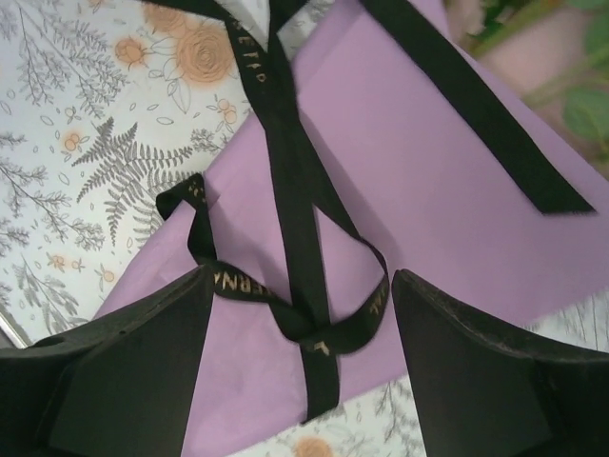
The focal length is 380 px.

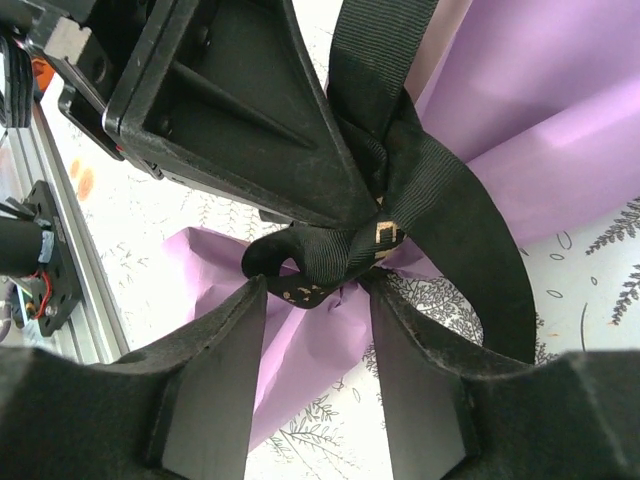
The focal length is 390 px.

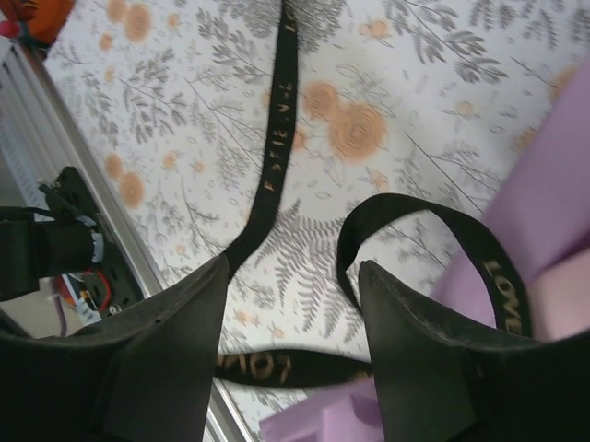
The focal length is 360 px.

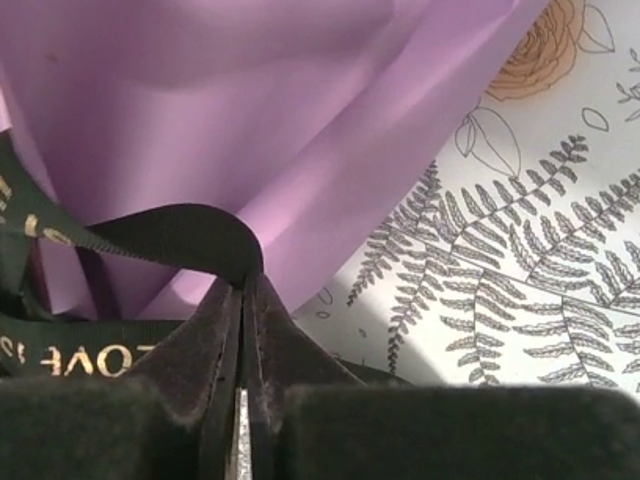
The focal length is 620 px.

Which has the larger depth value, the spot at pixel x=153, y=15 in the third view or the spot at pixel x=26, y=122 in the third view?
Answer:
spot at pixel x=26, y=122 in the third view
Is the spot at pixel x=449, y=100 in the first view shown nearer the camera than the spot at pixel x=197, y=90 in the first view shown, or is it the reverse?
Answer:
spot at pixel x=449, y=100 in the first view shown
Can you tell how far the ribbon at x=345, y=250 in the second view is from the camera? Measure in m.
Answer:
0.138
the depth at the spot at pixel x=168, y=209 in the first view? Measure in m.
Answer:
0.270
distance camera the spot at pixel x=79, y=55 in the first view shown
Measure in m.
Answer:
0.277
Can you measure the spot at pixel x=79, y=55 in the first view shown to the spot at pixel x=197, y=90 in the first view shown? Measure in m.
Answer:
0.092
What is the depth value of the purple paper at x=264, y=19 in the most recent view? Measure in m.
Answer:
0.203
